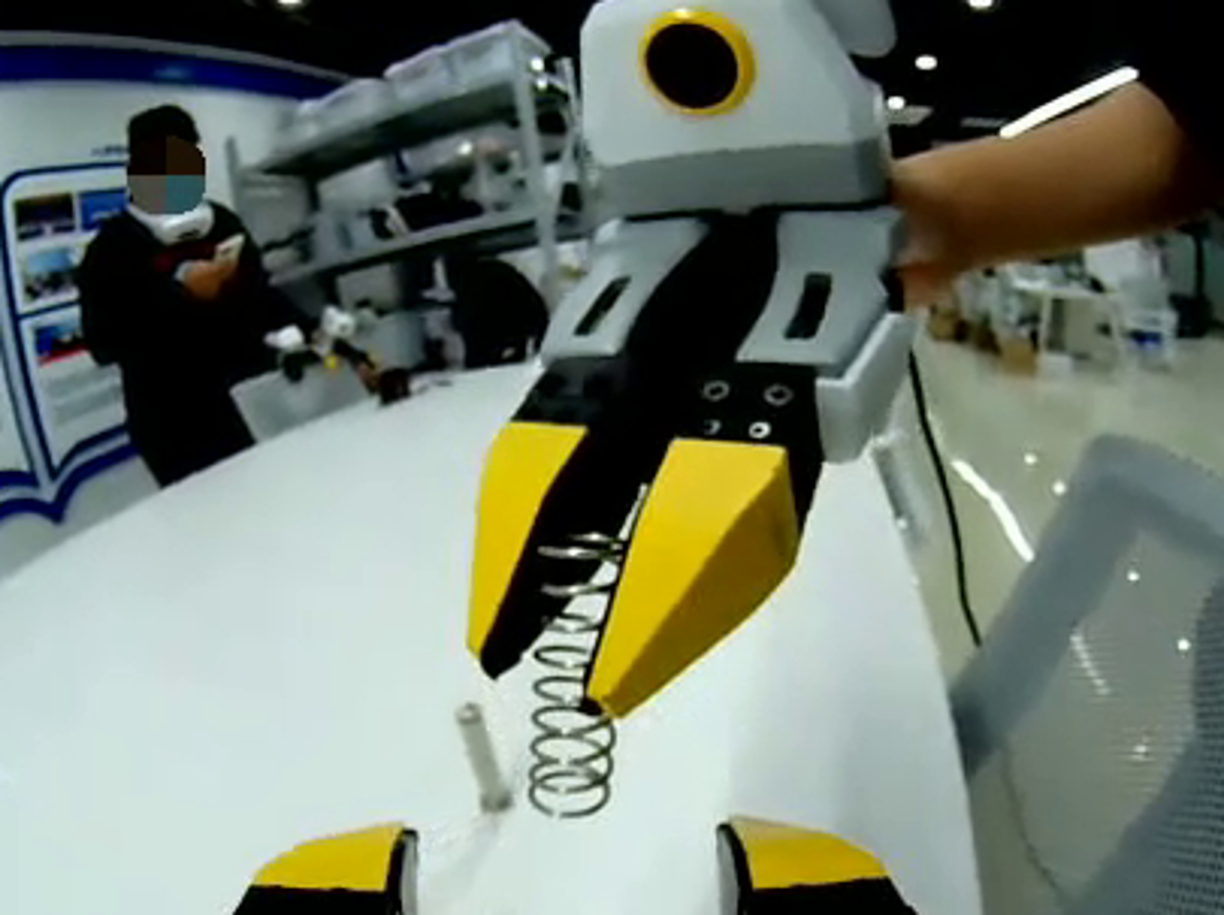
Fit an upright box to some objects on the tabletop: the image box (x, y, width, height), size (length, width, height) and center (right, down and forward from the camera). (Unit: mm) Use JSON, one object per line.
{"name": "metal cylinder", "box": [456, 704, 55, 108], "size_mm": [13, 7, 55], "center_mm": [-54, 137, 255]}

